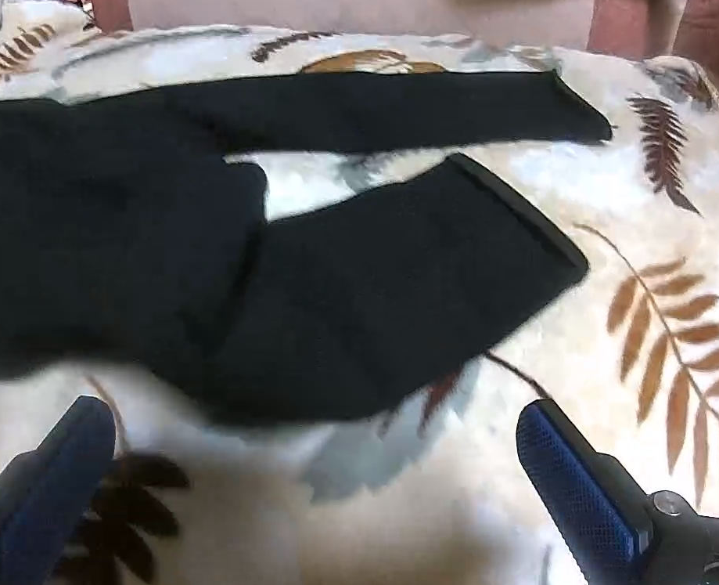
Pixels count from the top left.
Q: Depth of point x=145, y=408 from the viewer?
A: 0.177 m
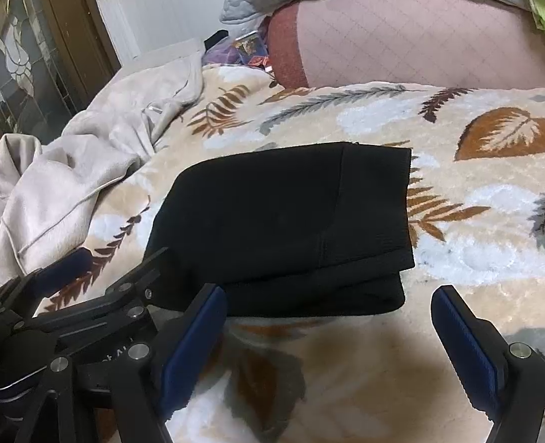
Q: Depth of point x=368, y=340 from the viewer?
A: 0.181 m
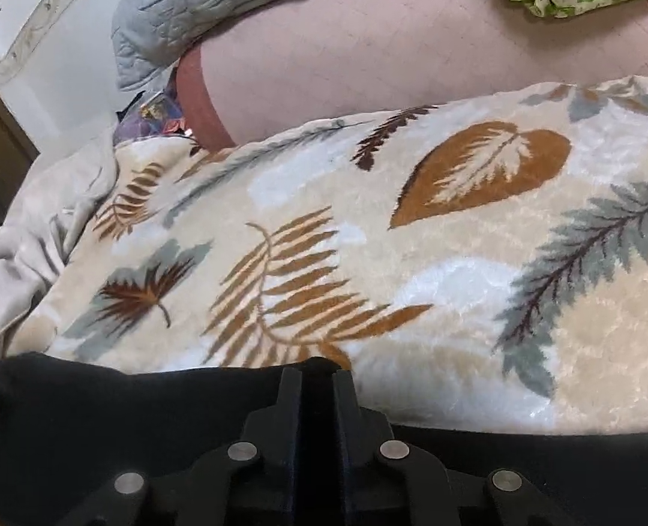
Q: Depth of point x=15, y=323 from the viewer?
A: 0.317 m
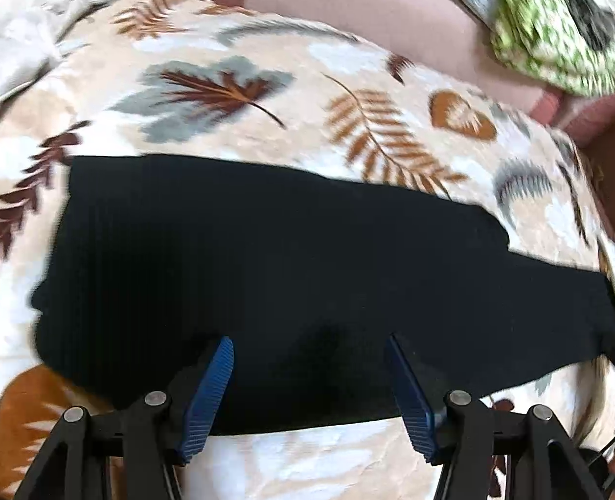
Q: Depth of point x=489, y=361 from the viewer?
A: 0.180 m
